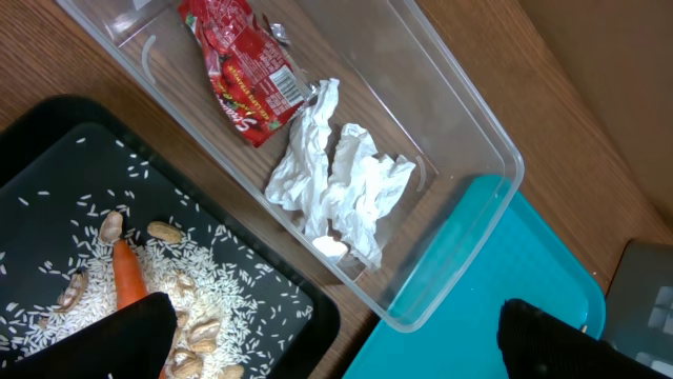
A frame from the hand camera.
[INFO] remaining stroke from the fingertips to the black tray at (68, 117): 18 cm
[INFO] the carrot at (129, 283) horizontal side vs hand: left
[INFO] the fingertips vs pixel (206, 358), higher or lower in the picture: higher
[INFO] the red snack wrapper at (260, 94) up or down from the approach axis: up
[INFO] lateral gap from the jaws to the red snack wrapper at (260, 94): left by 6 cm
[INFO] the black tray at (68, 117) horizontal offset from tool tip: left by 20 cm
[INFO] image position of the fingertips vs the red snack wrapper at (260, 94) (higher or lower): lower
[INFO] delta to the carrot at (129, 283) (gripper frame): left by 15 cm / down by 10 cm / forward by 12 cm
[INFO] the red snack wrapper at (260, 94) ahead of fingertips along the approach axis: 21 cm
